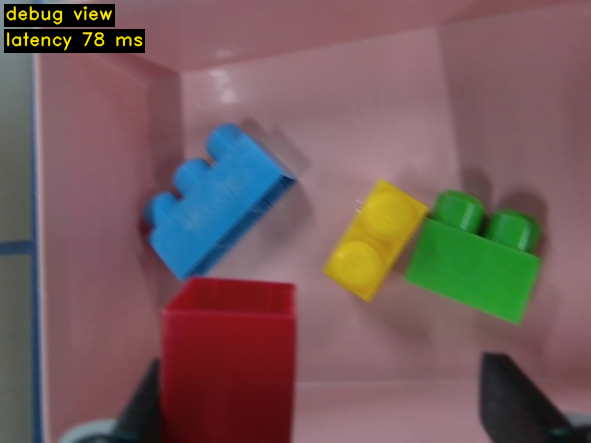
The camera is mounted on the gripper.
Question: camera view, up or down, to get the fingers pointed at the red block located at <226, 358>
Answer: Up, as the camera sees it.

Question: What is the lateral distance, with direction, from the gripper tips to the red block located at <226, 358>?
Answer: 1.1 inches to the left or so.

